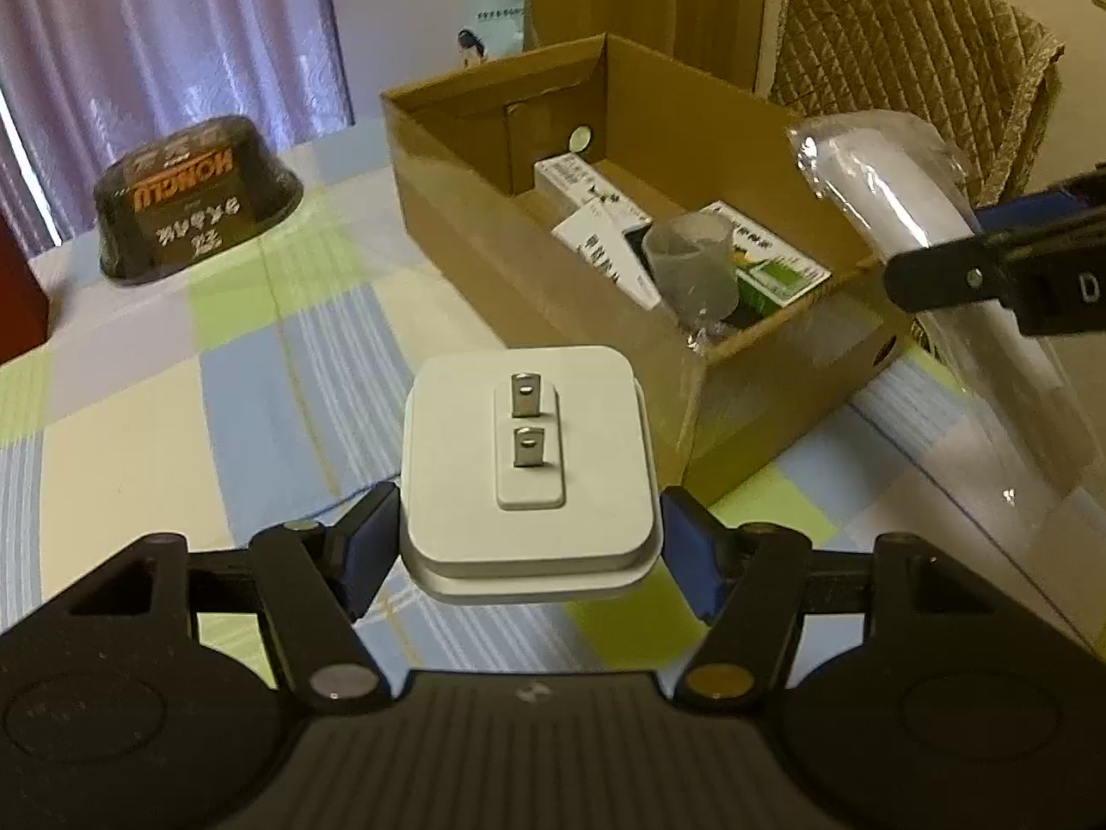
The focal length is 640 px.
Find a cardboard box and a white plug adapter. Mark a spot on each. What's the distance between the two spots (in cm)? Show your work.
Cardboard box: at (678, 139), depth ≈ 49.1 cm
White plug adapter: at (526, 482), depth ≈ 13.4 cm
Offset across the image ≈ 22.7 cm
Depth offset = 49.1 - 13.4 = 35.7 cm
Distance = √(offset across the image² + depth offset²) = √(22.7² + 35.7²) = 42.3 cm
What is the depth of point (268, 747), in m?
0.048
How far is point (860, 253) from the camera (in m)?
0.380
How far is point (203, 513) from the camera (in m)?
0.335
